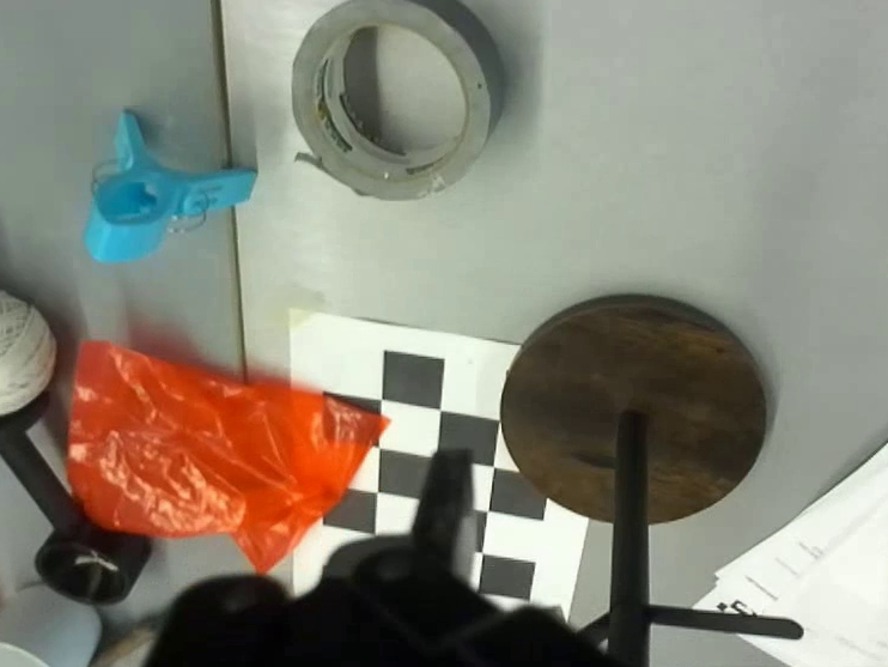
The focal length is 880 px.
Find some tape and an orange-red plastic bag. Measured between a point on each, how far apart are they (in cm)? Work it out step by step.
Tape: at (385, 174), depth ~ 46.3 cm
Orange-red plastic bag: at (211, 455), depth ~ 59.5 cm
Offset in the image plane ~ 21.5 cm
Depth offset = 59.5 - 46.3 = 13.2 cm
Straight-line distance = sqrt(offset in the image plane**2 + depth offset**2) = sqrt(21.5**2 + 13.2**2) = 25.2 cm
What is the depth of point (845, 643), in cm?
64.8
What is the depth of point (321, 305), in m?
0.556
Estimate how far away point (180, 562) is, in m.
0.676
